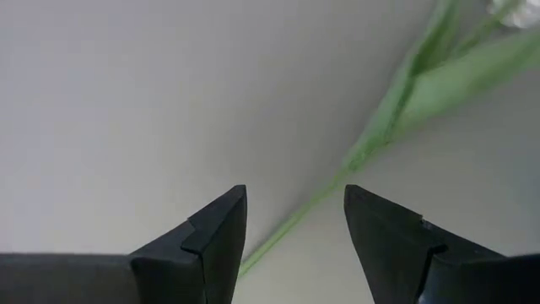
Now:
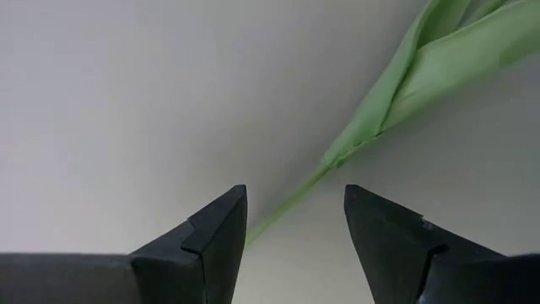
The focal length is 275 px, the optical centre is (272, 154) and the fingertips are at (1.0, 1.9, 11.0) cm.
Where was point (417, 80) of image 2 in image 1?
[414, 101]
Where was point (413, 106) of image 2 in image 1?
[414, 121]
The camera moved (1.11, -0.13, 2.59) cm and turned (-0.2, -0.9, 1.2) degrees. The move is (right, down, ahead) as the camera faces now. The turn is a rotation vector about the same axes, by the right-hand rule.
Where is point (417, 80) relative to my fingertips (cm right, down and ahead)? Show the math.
Match in image 1: (414, 101)
Lens distortion: small, but the parallax is too slight for a reliable depth
Depth by eye ~ 9.4 cm
Right of the camera = (x - centre x) * depth / focal length = (417 - 272) * 9.4 / 275 = 5.0 cm
Down from the camera = (y - centre y) * depth / focal length = (80 - 154) * 9.4 / 275 = -2.5 cm
From the fingertips = (right, down, depth) - fingertips = (5.0, -2.5, 9.4) - (1.0, 1.9, 11.0) = (4.0, -4.4, -1.6) cm
Would closing now pinch that exact spot? no
